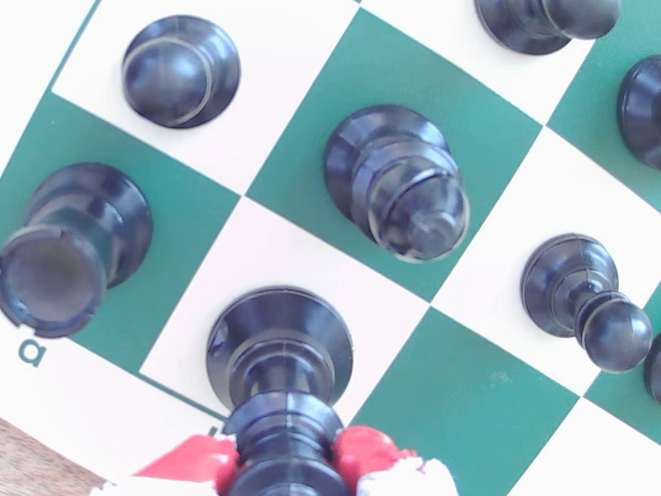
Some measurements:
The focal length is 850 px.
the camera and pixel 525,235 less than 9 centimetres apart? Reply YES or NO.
NO

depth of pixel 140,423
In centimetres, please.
approx. 15.1 centimetres

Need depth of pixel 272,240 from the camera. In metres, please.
approx. 0.146 metres

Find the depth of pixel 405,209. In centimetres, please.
approx. 10.6 centimetres

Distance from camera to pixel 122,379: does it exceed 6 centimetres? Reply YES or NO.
YES

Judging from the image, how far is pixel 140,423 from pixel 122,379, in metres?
approx. 0.009 metres

